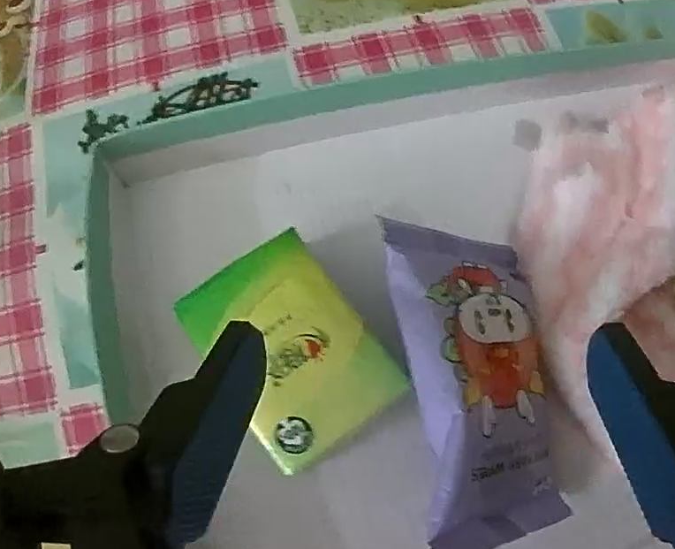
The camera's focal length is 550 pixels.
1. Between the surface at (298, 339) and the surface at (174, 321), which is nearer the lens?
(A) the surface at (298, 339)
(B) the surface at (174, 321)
(A)
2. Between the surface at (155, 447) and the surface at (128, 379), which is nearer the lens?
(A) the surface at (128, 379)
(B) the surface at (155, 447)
(B)
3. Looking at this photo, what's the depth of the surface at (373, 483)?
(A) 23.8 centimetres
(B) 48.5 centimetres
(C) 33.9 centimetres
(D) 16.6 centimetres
(D)
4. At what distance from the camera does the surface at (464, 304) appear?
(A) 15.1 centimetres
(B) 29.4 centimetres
(A)
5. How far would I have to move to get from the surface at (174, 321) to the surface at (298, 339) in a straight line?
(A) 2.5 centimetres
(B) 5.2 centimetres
(B)
